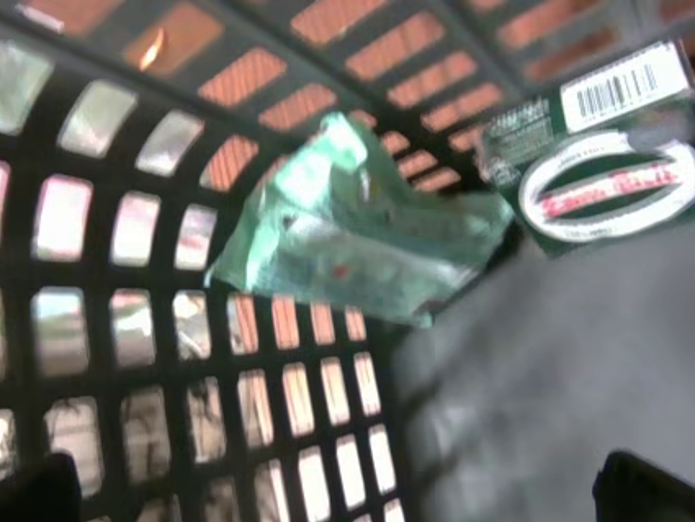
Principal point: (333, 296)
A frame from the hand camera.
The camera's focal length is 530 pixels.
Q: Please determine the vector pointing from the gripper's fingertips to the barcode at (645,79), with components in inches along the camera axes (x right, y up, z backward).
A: (3.6, 3.8, -2.4)
